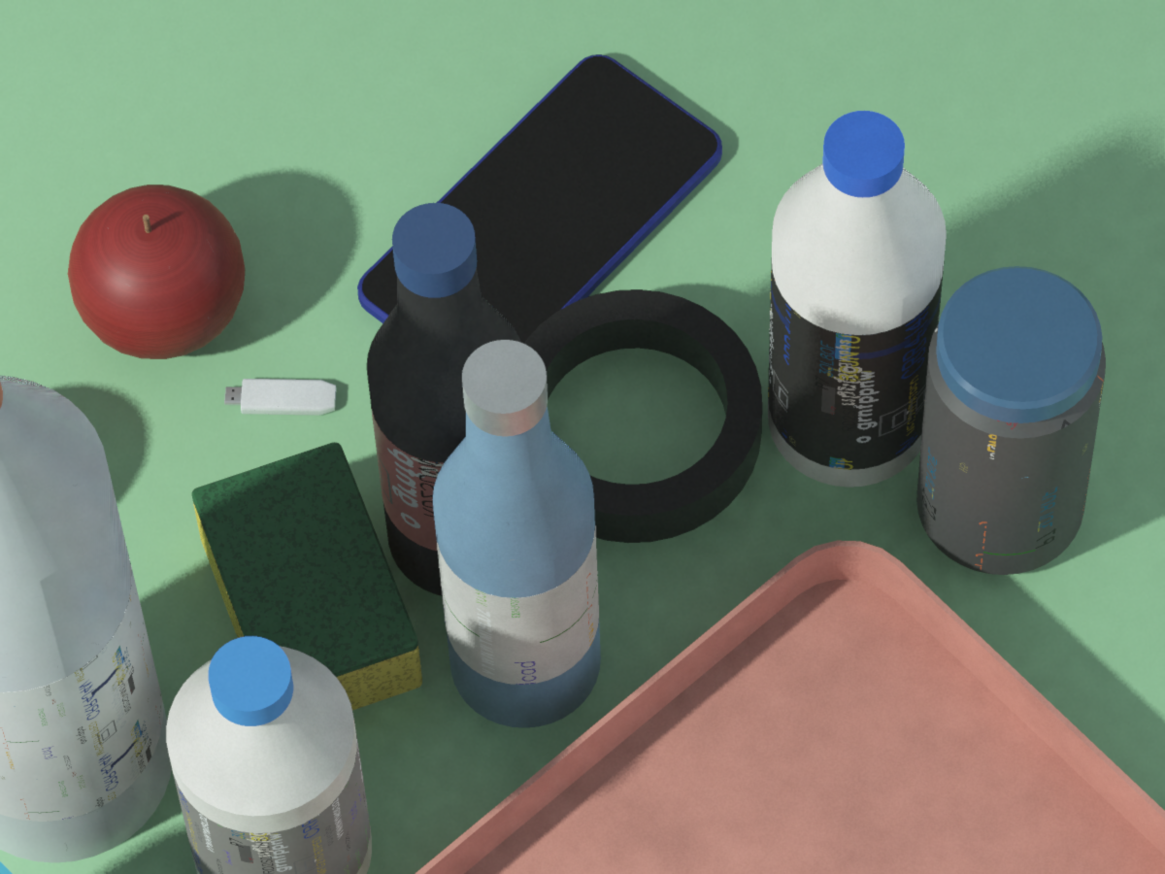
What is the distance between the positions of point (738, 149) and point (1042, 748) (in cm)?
30.2

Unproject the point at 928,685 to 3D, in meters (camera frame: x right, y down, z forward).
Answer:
(0.137, 0.098, 1.887)

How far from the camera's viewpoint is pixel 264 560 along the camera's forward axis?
187.7cm

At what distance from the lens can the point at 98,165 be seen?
2.014 metres

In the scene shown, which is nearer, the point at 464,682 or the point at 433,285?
the point at 433,285

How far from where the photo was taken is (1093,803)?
1.861 metres

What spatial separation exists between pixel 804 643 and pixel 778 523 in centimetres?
5.6

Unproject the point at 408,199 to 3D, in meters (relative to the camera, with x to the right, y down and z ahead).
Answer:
(-0.073, -0.099, 2.003)

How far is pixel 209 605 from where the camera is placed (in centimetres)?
191.4

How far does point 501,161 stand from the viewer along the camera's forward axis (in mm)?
2001

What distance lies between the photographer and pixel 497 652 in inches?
71.95

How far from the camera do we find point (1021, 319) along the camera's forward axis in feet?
5.928

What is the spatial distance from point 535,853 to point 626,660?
0.091 m

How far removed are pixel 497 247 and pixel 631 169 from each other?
67 mm

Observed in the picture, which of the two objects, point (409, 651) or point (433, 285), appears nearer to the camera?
point (433, 285)

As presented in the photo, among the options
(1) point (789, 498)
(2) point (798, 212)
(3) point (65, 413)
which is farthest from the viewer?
(1) point (789, 498)

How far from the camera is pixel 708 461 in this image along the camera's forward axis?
191.3 cm
